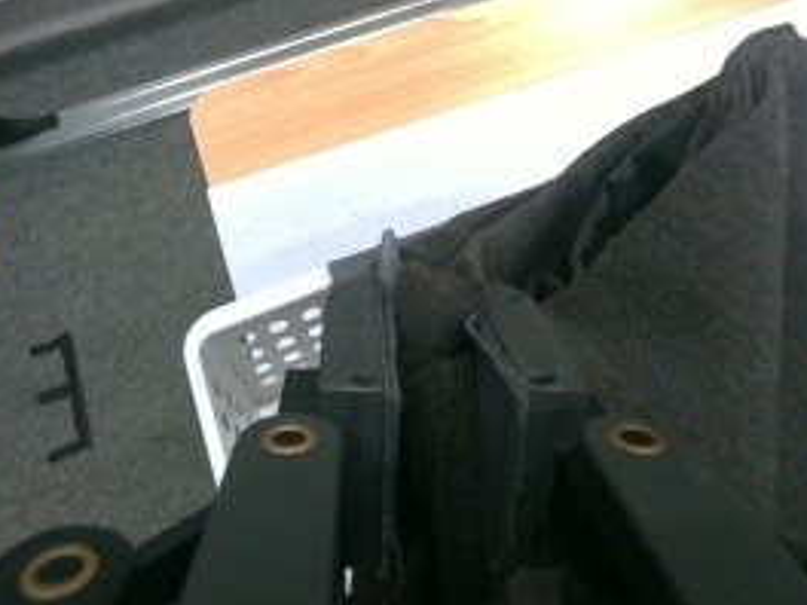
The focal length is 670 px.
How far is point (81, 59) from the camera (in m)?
1.34
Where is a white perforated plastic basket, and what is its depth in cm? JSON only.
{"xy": [255, 340], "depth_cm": 28.9}
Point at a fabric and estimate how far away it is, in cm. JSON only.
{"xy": [732, 255], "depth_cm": 13.2}
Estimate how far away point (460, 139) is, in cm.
40.2
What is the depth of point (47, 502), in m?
0.98
